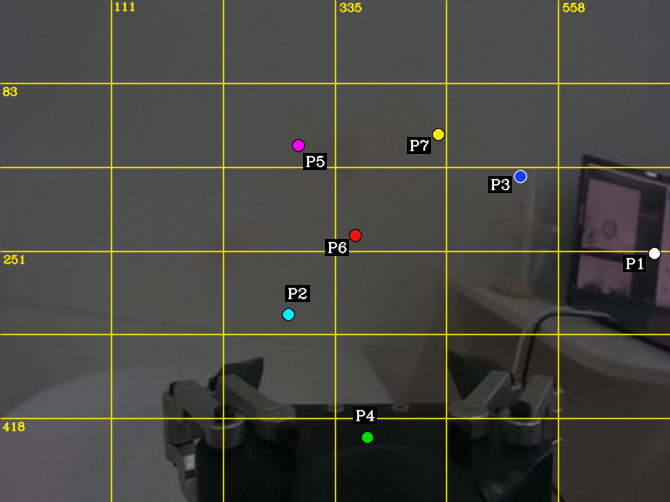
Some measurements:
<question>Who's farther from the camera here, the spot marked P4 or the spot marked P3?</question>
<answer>spot marked P3</answer>
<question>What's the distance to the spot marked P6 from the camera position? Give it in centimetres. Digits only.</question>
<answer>75.0</answer>
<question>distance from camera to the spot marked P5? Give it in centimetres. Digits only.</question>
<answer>70.6</answer>
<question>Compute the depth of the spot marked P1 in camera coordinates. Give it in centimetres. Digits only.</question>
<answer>77.3</answer>
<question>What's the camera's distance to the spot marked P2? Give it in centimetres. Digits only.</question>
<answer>74.9</answer>
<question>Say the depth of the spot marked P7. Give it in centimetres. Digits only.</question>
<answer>75.1</answer>
